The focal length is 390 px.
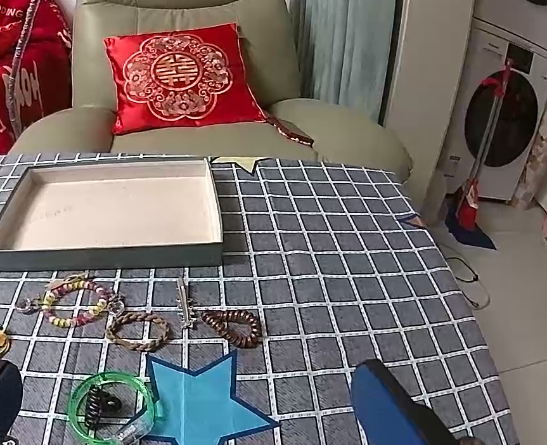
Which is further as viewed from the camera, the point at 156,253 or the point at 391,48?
the point at 391,48

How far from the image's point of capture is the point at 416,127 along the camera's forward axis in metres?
1.315

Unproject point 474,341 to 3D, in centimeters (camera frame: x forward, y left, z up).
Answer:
(39.8, -24.1, -12.9)

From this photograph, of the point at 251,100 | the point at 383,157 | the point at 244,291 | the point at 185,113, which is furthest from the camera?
the point at 251,100

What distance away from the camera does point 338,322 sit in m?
0.398

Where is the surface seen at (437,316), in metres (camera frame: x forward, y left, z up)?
(0.425, -0.199, -0.103)

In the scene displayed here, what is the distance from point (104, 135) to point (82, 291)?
27.43 inches

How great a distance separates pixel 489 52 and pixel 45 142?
168.7cm

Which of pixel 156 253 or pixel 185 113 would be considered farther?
pixel 185 113

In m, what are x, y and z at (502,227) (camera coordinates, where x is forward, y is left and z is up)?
(1.857, -1.258, 0.002)

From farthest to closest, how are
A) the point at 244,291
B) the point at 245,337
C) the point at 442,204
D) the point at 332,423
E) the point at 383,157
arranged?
the point at 442,204, the point at 383,157, the point at 244,291, the point at 245,337, the point at 332,423

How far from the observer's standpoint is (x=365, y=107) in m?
1.250

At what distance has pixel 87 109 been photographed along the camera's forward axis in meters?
1.013

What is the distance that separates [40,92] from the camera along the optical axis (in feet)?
4.155

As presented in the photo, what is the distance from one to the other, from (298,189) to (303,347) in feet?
0.956

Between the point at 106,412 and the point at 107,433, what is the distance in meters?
0.020

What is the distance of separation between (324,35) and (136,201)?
3.584 ft

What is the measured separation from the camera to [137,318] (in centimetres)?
36.2

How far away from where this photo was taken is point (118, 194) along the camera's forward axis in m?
0.528

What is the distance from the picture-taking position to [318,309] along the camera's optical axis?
40.9 centimetres

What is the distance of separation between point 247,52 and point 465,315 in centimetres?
113.3

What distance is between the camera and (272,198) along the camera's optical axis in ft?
1.879

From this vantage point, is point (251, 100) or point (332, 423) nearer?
point (332, 423)
